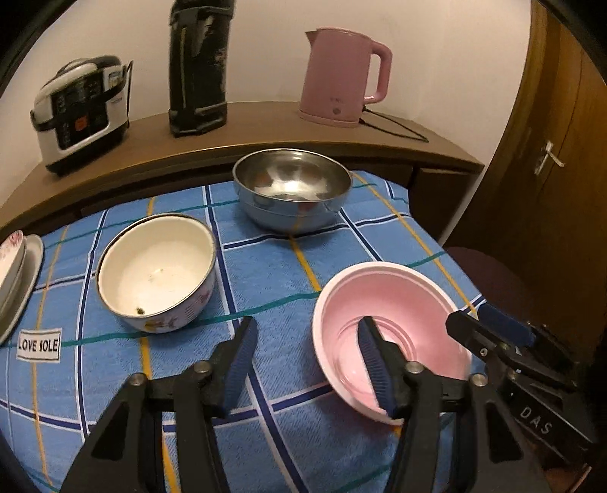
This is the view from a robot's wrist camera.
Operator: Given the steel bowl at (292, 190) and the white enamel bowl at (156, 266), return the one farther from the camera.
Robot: The steel bowl.
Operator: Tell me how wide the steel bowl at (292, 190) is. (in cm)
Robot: 10.8 cm.
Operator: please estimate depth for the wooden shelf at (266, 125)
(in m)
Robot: 0.384 m.
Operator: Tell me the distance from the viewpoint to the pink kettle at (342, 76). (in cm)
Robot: 36.3 cm.
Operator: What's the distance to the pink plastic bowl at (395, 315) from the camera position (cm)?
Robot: 18.6 cm.
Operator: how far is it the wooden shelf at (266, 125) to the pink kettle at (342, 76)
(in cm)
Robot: 19.3 cm.
